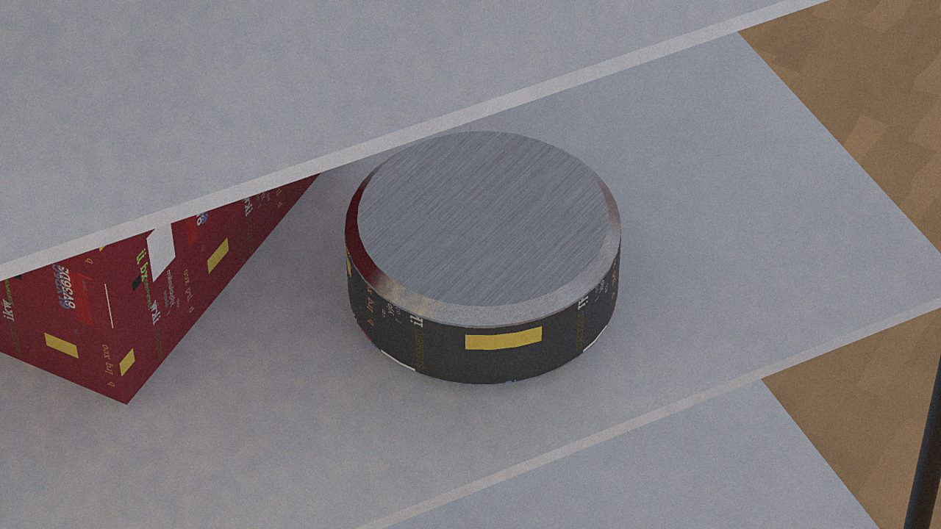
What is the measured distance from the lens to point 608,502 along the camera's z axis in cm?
83.7

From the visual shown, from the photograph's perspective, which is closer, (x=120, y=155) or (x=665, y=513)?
(x=120, y=155)

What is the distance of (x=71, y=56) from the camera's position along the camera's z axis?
1.858 feet

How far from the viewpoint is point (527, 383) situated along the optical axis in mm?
683

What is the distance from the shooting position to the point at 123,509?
65.0 centimetres

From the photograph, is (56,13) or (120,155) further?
(56,13)

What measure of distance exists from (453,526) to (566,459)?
0.175ft

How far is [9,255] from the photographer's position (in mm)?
516

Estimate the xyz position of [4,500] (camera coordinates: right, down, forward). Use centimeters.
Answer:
(-13.6, 6.9, 65.3)

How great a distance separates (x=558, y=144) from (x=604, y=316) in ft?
0.30

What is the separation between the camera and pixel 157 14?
57.8 cm

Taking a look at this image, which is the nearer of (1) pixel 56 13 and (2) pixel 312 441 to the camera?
(1) pixel 56 13

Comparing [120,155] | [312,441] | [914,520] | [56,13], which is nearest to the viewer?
[120,155]

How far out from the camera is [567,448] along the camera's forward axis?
26.29 inches

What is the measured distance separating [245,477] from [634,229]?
158 millimetres

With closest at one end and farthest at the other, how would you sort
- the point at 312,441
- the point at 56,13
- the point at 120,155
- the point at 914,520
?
1. the point at 120,155
2. the point at 56,13
3. the point at 312,441
4. the point at 914,520

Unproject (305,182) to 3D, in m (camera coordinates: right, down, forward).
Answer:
(-0.055, -0.027, 0.740)

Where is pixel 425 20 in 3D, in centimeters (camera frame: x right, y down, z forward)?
(-1.2, -6.3, 57.5)

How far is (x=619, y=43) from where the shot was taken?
569 mm

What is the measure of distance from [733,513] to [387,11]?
32.3 cm

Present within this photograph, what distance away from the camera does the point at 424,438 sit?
668 millimetres

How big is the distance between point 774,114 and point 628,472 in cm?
15.8

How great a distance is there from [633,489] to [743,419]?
0.06 m
